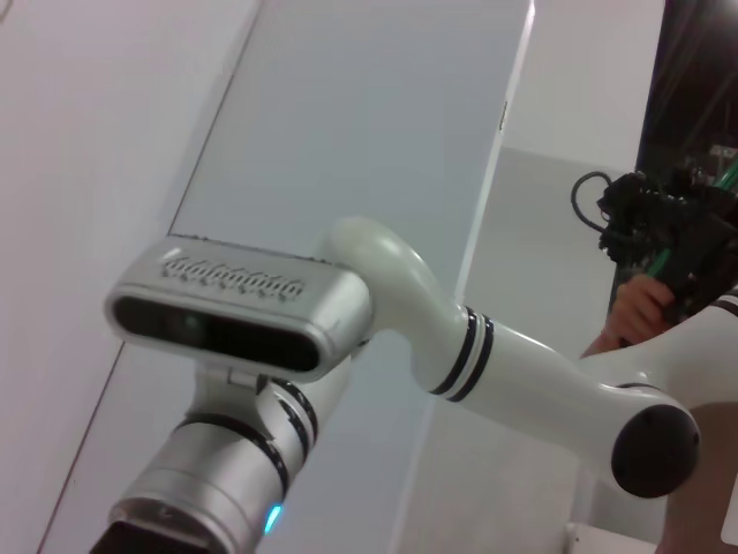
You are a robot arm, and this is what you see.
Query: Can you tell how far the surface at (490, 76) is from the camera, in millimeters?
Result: ~990 millimeters
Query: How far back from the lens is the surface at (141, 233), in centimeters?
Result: ~89.4 centimeters
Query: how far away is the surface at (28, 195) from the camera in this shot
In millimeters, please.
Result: ~675 millimeters
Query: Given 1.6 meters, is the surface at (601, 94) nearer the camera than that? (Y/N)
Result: N
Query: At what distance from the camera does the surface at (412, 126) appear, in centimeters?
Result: ~97.3 centimeters
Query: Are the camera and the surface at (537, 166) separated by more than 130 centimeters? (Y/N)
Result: Y
